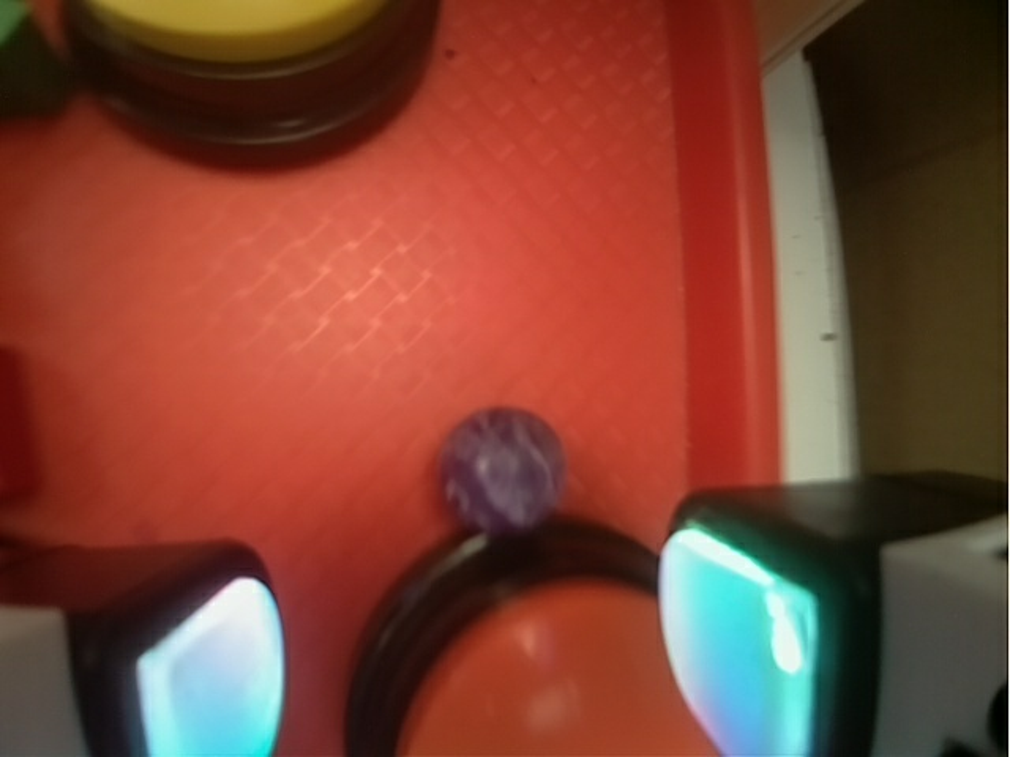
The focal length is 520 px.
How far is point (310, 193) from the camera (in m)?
0.12
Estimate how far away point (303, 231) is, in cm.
11.8
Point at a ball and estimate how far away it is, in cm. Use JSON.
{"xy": [501, 467], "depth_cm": 9.9}
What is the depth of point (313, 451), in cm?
11.6
